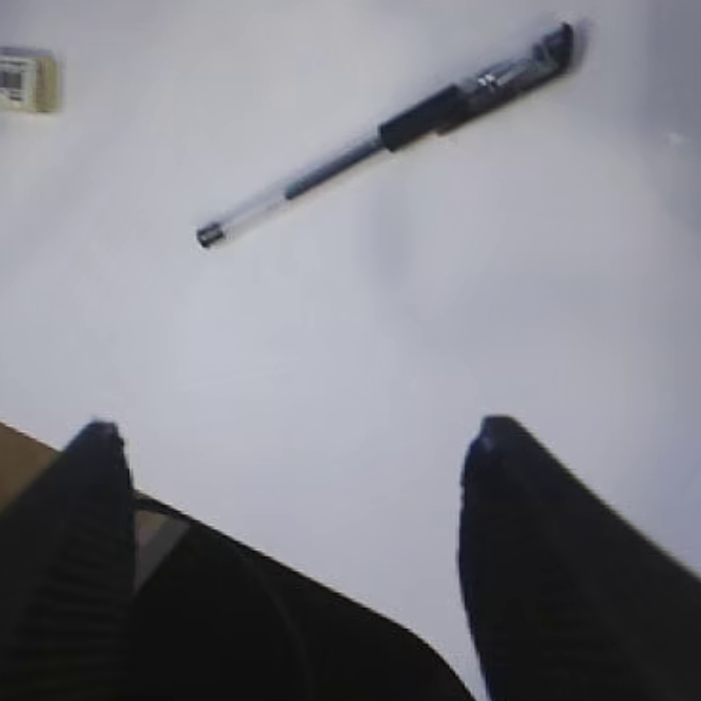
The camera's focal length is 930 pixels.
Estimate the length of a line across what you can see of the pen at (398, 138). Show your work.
Actual size ~ 14.9 cm
Endpoints: (204, 246), (574, 42)
Apparent size = sqrt((574 - 204)**2 + (246 - 42)**2) = 423 px
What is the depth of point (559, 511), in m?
0.09
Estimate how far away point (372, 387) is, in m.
0.33
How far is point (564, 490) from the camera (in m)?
0.10
